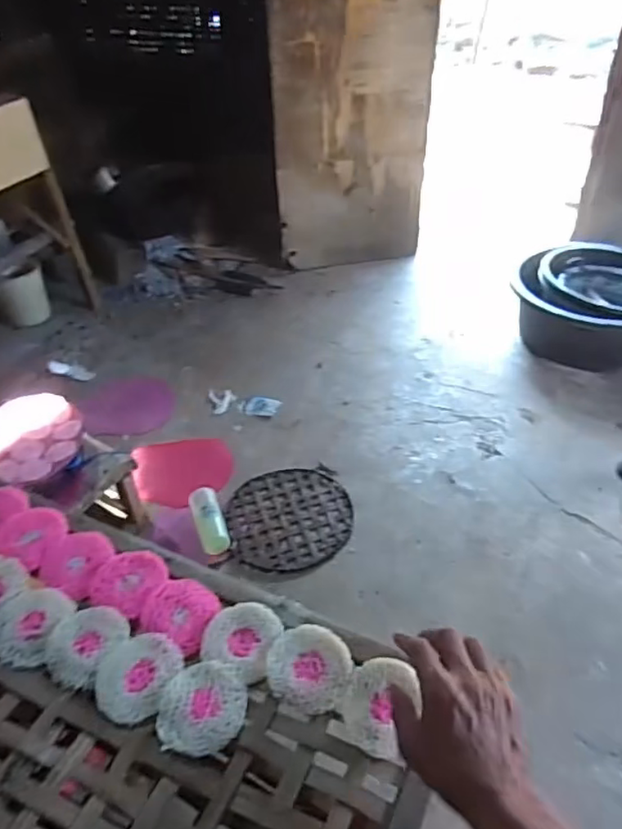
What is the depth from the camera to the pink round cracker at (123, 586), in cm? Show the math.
Edge pixels: (151, 551), (107, 607)
Actual size parallel to the image plane ≈ 7.5 cm
Apparent size = √((151 - 107)² + (607 - 551)²) = 71 px
Focal length ≈ 610 px
Distance = focal length · actual size / apparent size = 610 · 7.5 / 71 = 64.4 cm
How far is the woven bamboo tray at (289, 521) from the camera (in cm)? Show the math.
Edge pixels: (224, 519), (354, 519)
Actual size parallel to the image plane ≈ 40.3 cm
Apparent size = 354 - 224 = 130 px
Distance = focal length · actual size / apparent size = 610 · 40.3 / 130 = 189.1 cm
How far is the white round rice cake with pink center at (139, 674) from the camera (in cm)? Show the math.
Edge pixels: (161, 633), (109, 720)
Actual size parallel to the image plane ≈ 9.4 cm
Apparent size = √((161 - 109)² + (720 - 633)²) = 101 px
Distance = focal length · actual size / apparent size = 610 · 9.4 / 101 = 56.8 cm
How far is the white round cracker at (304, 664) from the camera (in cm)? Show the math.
Edge pixels: (329, 629), (290, 705)
Actual size parallel to the image plane ≈ 8.0 cm
Apparent size = √((329 - 290)² + (705 - 629)²) = 85 px
Distance = focal length · actual size / apparent size = 610 · 8.0 / 85 = 57.4 cm
